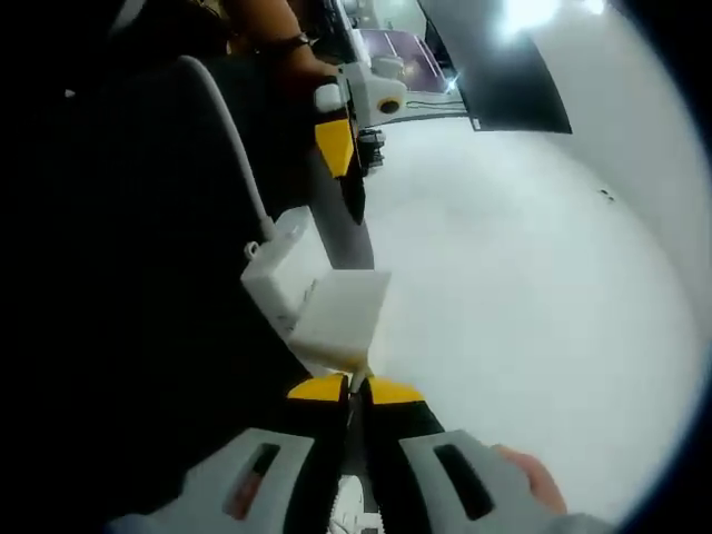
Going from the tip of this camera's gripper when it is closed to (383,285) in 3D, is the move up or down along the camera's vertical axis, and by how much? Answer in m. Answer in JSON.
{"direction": "up", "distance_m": 0.045}

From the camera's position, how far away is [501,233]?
2.715 feet

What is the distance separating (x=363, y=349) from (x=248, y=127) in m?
0.186

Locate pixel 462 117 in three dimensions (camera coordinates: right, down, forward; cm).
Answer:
(115.1, -166.9, 199.8)

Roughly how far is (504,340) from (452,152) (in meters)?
1.328

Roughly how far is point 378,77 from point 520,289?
0.749 metres

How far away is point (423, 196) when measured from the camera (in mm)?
1096

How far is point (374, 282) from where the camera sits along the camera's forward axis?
0.502 feet

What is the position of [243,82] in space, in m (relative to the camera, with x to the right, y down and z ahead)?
(-0.098, -0.160, 0.136)

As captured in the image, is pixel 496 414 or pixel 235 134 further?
pixel 496 414

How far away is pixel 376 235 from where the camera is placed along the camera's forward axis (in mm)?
981

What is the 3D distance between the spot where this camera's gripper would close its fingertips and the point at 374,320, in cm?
2.6

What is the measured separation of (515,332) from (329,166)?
0.696m

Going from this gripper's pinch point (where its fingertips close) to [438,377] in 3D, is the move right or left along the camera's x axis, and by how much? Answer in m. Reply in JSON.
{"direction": "right", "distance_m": 0.207}

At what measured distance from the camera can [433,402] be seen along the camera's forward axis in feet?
1.690

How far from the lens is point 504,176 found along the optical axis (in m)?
1.094

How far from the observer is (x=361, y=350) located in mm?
122

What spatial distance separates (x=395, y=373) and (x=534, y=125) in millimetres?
815

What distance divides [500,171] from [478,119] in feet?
2.865

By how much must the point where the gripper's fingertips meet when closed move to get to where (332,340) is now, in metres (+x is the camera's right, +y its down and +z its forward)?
(-0.026, -0.014, 0.003)

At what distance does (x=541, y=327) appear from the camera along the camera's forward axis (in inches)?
21.46

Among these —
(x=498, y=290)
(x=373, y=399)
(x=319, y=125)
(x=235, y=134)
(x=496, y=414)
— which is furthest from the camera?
(x=498, y=290)

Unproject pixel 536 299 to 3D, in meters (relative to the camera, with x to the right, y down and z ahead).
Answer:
(0.592, 0.101, 0.606)

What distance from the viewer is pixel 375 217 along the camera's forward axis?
1.063 metres

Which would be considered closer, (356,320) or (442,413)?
(356,320)

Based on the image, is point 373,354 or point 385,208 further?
point 385,208

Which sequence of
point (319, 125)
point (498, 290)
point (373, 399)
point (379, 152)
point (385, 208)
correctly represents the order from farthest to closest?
point (379, 152) > point (385, 208) > point (498, 290) > point (319, 125) > point (373, 399)
